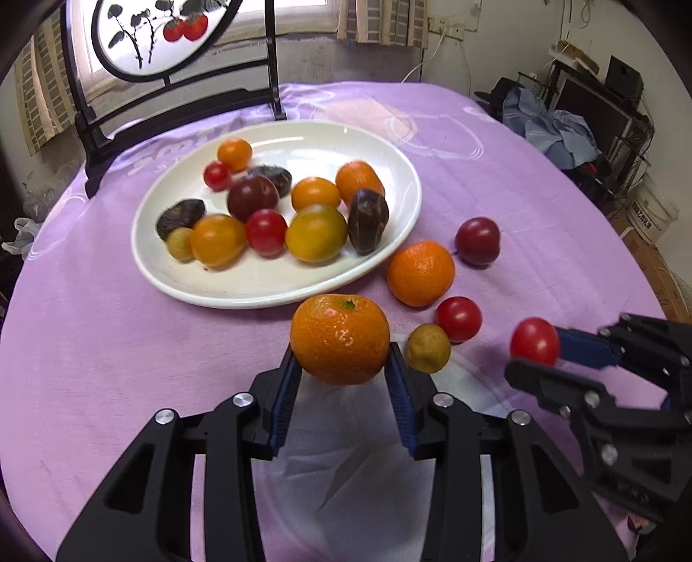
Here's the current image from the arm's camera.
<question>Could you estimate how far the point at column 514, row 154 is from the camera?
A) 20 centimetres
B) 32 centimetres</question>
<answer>B) 32 centimetres</answer>
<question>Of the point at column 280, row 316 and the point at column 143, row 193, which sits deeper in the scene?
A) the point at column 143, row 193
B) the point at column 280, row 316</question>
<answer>A) the point at column 143, row 193</answer>
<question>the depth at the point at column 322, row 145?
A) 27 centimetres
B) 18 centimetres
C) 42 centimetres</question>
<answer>A) 27 centimetres</answer>
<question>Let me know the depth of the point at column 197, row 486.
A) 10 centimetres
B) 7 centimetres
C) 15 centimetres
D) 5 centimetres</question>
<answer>A) 10 centimetres</answer>
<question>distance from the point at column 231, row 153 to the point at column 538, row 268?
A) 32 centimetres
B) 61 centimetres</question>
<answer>A) 32 centimetres</answer>
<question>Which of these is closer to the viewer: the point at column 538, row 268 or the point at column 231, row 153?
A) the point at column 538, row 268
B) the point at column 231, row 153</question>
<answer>A) the point at column 538, row 268</answer>
